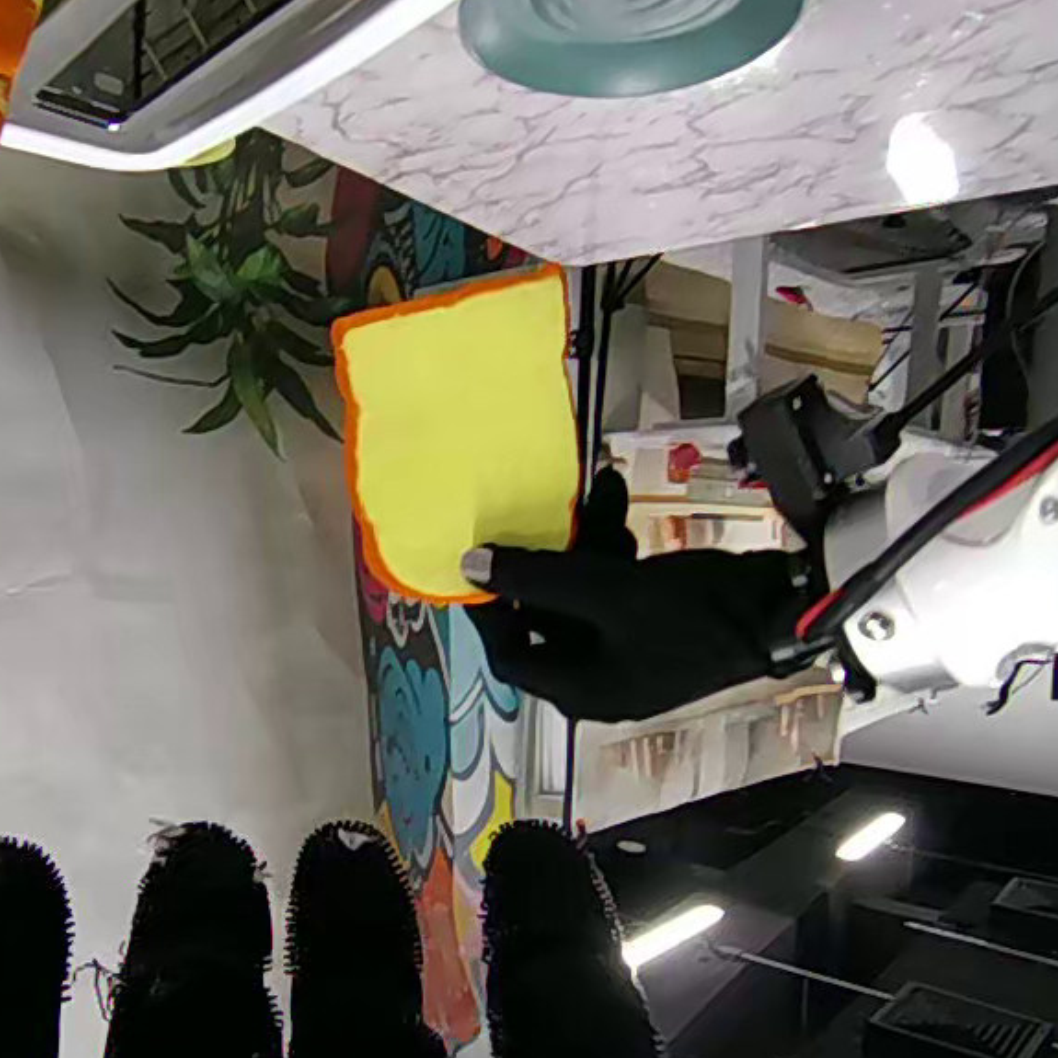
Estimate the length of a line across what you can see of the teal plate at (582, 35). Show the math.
Physical span ≈ 17.6 cm
Edge pixels: (462, 37), (782, 37)
Apparent span = 782 - 462 = 320 px
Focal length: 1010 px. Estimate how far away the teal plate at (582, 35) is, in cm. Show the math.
Distance from the camera = focal length · physical span / apparent span = 1010 · 17.6 / 320 = 55.5 cm
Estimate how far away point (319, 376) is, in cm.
116.1
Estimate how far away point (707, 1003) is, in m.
4.489
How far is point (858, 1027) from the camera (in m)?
4.265
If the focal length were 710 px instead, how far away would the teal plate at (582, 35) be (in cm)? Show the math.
Distance from the camera = focal length · physical span / apparent span = 710 · 17.6 / 320 = 39.1 cm
